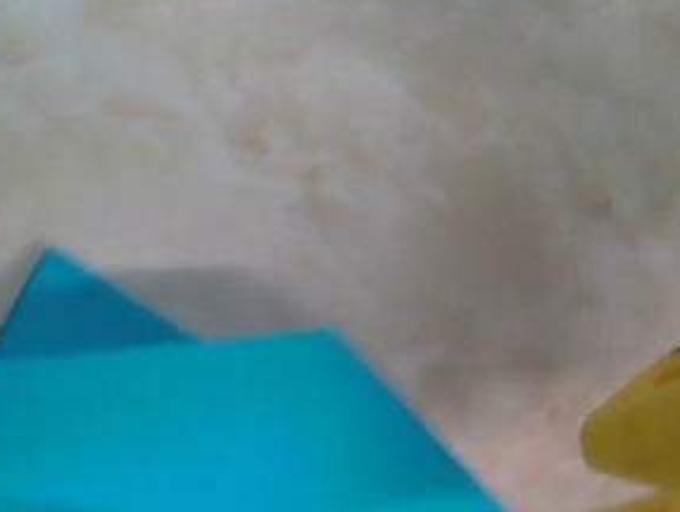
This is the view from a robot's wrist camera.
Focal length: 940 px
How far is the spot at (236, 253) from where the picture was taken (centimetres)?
About 26.3cm
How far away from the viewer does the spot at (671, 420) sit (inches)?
About 8.7in
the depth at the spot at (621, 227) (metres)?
About 0.366m
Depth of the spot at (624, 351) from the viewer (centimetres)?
About 34.5cm
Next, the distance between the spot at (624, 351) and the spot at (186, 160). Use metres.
About 0.180m
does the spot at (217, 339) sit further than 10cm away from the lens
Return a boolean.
True
